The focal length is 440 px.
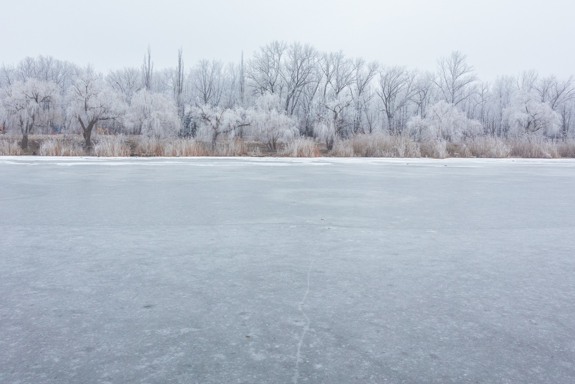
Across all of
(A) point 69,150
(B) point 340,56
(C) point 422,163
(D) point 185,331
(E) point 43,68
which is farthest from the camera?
(E) point 43,68

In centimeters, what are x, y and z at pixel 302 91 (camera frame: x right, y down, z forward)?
(166, -1121, 4860)

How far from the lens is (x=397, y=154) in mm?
22465

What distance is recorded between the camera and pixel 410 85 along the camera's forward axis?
51157mm

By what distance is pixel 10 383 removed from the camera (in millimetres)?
1570

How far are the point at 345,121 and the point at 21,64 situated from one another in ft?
169

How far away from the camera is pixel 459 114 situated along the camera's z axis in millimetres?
35321

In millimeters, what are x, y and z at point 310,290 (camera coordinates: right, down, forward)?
(132, 569, 2549)

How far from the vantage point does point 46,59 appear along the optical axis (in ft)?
209

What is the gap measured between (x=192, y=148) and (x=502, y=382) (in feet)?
66.5

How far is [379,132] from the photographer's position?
25.2 m

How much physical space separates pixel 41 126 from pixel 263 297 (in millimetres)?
27875

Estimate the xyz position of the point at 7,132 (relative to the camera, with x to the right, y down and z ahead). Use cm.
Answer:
(-1956, -419, 3046)

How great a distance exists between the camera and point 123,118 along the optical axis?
25.5 m

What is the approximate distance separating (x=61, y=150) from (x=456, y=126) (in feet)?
91.0

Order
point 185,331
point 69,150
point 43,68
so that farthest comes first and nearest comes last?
point 43,68
point 69,150
point 185,331

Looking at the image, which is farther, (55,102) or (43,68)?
(43,68)

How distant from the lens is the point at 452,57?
175 feet

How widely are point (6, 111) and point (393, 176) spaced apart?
76.1 feet

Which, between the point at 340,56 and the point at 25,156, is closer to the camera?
the point at 25,156

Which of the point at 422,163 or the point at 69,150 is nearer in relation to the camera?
the point at 422,163

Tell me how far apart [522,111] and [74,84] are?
36.2 meters

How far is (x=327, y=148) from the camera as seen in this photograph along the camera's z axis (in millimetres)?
27610
